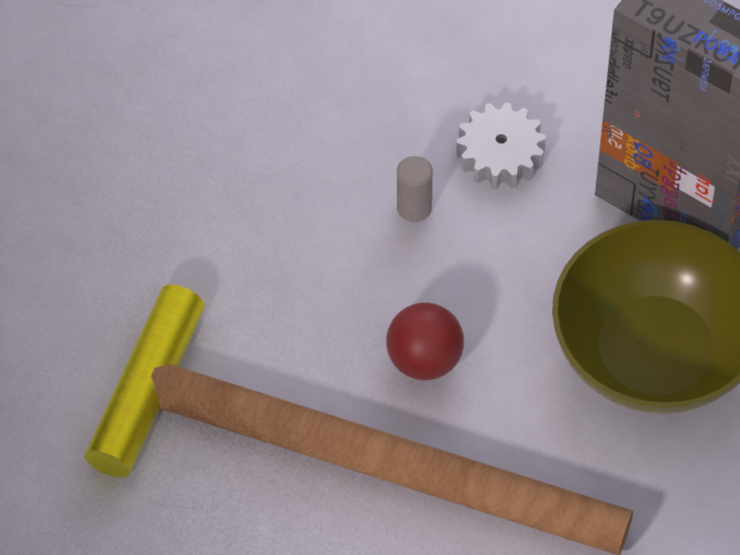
**Question:** What is the distance between the camera and the ball located at (x=425, y=341) in metres? Use a full sentence.
**Answer:** Relative to the camera, the ball located at (x=425, y=341) sits at a depth of 1.6m.

**Question:** Tell me the distance from the camera to the bowl located at (x=652, y=315). Answer in metres. Use a full sentence.
**Answer:** From the viewpoint of this photo, the bowl located at (x=652, y=315) is 1.7m away.

**Question:** Find the distance between the gear located at (x=500, y=145) and the camera. Answer in metres. Use a full sentence.
**Answer:** The camera's distance to the gear located at (x=500, y=145) comes out to 1.7m.

**Question:** What distance separates the cylinder located at (x=414, y=189) from the camera in metres? Use a full sentence.
**Answer:** From the viewpoint of this photo, the cylinder located at (x=414, y=189) is 1.7m away.

**Question:** Work out how far pixel (x=455, y=460) is from the camera's viewpoint. Answer in metres. Tell me briefly.
**Answer:** The camera sees pixel (x=455, y=460) at a depth of 1.6m.

**Question:** Find the distance between pixel (x=329, y=21) and the bowl located at (x=652, y=315). Answer in metres. Use a full sentence.
**Answer:** Pixel (x=329, y=21) and the bowl located at (x=652, y=315) sit about 0.3m from each other.

**Question:** need distance the cylinder located at (x=414, y=189) to the ball located at (x=425, y=341)
Answer in metres. Use a full sentence.
**Answer:** The vector from the cylinder located at (x=414, y=189) to the ball located at (x=425, y=341) has a length of 0.1m.

